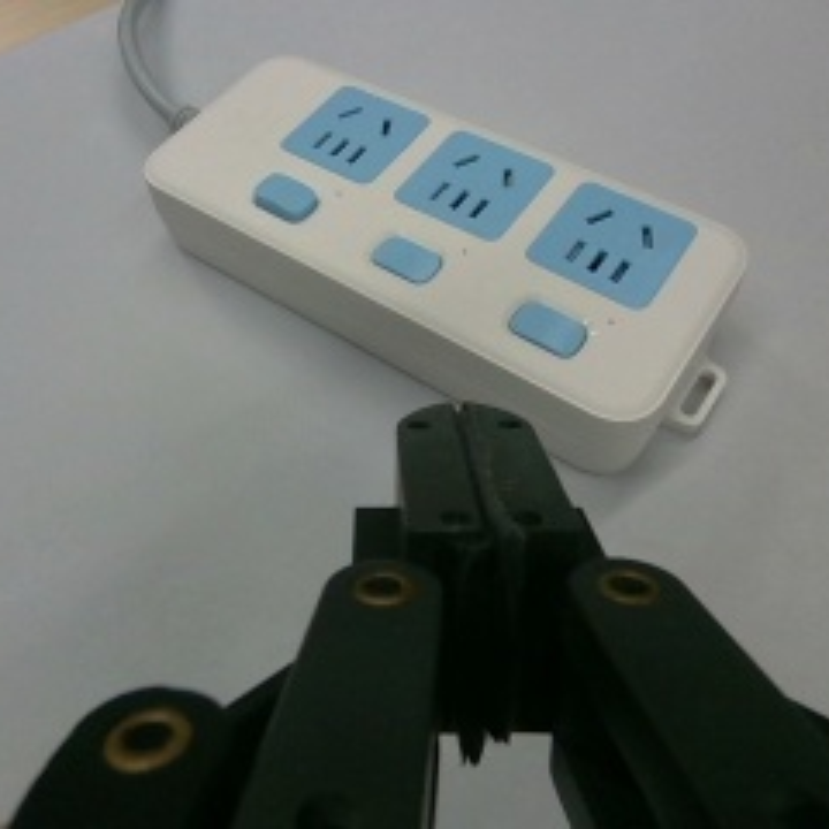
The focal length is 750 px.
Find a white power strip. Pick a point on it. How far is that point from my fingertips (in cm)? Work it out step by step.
Where the fingertips would meet: at (465, 457), depth: about 11.2 cm
White power strip: at (537, 284), depth: about 19.0 cm
Forward = object depth - fingertip depth = 19.0 - 11.2 = 7.8 cm
Right of the fingertips: about 2.6 cm
Down from the fingertips: about -3.9 cm
Distance = sqrt(forward^2 + right^2 + down^2) = sqrt(7.8^2 + 2.6^2 + (-3.9)^2) = 9.1 cm
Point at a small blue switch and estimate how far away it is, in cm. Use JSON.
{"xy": [288, 198], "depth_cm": 20.9}
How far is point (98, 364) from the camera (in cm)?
22.4
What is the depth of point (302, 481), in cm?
19.9
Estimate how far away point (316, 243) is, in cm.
20.4
